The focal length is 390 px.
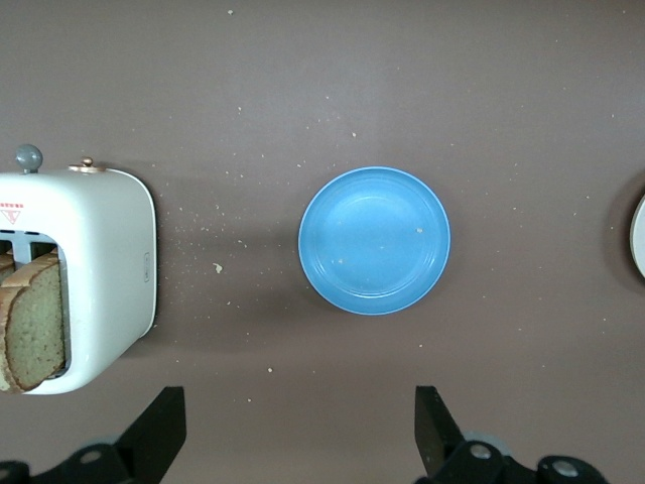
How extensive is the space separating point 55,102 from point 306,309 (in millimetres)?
414

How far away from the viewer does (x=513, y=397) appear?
0.591m

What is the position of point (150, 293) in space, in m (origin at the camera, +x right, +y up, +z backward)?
(-0.229, -0.062, -0.507)

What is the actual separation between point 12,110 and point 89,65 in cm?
11.3

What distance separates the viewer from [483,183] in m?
0.521

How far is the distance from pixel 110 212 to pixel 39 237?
2.58 inches

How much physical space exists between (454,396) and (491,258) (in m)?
0.218

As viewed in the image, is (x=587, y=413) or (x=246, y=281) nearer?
(x=246, y=281)

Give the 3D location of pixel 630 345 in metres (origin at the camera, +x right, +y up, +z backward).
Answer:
(0.455, -0.148, -0.579)

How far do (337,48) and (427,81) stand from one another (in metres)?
0.121

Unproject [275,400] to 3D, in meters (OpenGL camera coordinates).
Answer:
(-0.075, -0.230, -0.579)

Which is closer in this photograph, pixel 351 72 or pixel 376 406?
pixel 351 72

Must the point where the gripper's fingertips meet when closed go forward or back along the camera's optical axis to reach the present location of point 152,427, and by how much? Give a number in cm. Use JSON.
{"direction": "back", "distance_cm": 4.2}

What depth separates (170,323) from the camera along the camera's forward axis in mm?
548

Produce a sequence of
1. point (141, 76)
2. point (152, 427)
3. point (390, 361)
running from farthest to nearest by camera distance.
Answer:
1. point (390, 361)
2. point (141, 76)
3. point (152, 427)

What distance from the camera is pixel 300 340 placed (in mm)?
560

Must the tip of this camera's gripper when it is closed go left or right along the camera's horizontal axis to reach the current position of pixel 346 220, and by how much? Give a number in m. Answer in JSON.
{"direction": "right", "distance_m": 0.037}

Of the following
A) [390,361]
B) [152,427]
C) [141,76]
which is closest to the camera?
[152,427]

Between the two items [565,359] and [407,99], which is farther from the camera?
[565,359]

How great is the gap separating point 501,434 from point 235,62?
2.161ft

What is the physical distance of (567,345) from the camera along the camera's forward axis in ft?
1.888

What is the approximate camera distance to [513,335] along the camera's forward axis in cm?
56.9

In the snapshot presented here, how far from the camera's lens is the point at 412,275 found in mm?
536

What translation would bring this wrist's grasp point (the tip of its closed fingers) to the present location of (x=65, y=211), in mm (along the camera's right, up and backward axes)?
(-228, 94, -189)

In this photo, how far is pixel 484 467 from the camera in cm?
9.7

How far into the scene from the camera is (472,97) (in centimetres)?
49.8

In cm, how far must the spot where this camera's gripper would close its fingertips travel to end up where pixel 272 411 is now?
46.3
